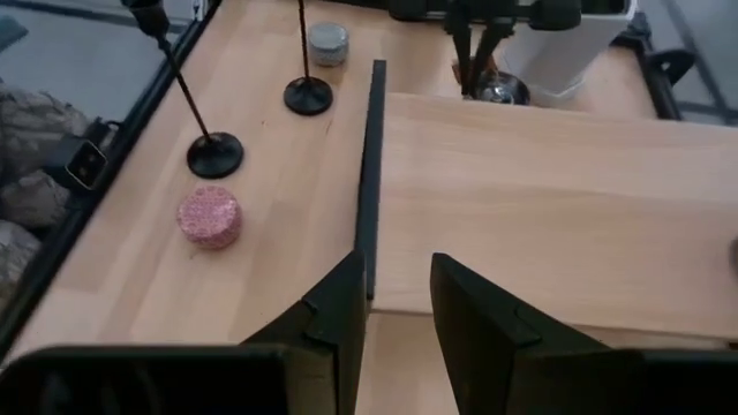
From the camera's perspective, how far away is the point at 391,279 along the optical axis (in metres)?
0.24

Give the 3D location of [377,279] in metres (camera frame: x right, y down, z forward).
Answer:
(0.006, 0.047, 0.244)

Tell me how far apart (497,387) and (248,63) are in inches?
22.55

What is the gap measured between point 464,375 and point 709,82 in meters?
2.53

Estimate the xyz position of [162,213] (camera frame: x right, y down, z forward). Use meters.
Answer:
(-0.230, 0.007, 0.415)

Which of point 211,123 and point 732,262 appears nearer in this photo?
point 732,262

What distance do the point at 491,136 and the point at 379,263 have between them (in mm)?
154

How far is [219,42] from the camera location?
1.853ft

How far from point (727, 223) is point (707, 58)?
2.39m

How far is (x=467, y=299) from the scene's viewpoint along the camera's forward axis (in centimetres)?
7.6

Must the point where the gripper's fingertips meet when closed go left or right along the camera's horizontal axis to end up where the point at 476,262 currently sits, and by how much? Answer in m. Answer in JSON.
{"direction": "right", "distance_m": 0.064}

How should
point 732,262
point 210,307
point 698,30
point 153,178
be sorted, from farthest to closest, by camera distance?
point 698,30
point 153,178
point 210,307
point 732,262

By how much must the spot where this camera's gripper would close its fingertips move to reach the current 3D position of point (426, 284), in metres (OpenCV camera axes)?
(0.028, 0.032, 0.137)

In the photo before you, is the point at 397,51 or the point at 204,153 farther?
the point at 397,51

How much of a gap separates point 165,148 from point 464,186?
372 mm

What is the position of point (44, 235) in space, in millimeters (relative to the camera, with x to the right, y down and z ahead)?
(-371, 33, 424)

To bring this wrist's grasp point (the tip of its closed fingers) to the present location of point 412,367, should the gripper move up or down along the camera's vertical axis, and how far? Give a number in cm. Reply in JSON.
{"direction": "down", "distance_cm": 13.4}

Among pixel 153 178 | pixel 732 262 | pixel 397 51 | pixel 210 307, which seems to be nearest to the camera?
pixel 732 262

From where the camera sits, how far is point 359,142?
48.5 cm

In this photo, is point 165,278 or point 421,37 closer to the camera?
point 165,278

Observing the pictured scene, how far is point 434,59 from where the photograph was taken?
1.903 feet

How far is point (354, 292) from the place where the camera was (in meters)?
0.08

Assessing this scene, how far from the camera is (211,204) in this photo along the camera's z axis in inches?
15.09

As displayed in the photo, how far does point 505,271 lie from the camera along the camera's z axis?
0.836 ft

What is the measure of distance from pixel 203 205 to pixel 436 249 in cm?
25.1

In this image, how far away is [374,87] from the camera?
292 millimetres

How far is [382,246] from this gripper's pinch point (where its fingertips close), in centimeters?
14.7
